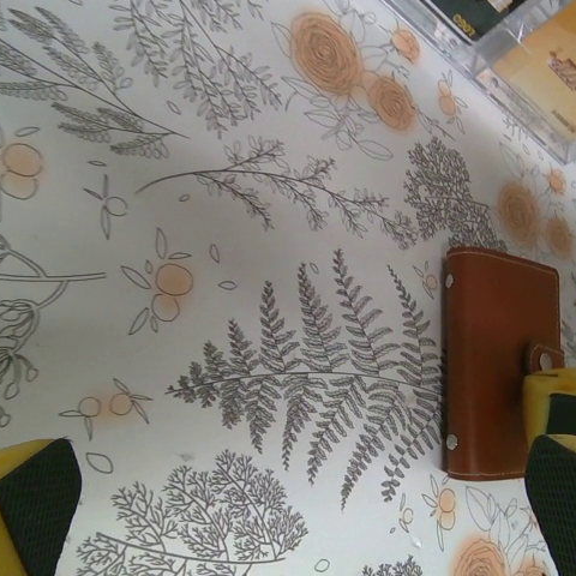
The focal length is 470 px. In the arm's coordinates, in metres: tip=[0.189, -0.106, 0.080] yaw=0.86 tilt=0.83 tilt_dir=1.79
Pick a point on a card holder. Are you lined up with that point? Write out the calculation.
Card holder: pixel (503, 335)
Spot straight below the gripper: (182, 429)
Error right in the image: about 0.145 m
Error up in the image: about 0.034 m
Image right, in the arm's axes = (cos(yaw), sin(yaw)) = (cos(0.86), sin(0.86)) = (0.652, 0.758)
Image up, in the arm's axes = (-sin(yaw), cos(yaw)) = (-0.758, 0.652)
Move = error right * image right + error up * image up = 0.145 * (0.652, 0.758) + 0.034 * (-0.758, 0.652) = (0.069, 0.132) m
Goal = tip + move = (0.189, -0.106) + (0.069, 0.132) = (0.258, 0.026) m
Length of the move = sqrt(0.069^2 + 0.132^2) = 0.149 m
Lined up (within 0.02 m)? 0.149 >= 0.02, so no
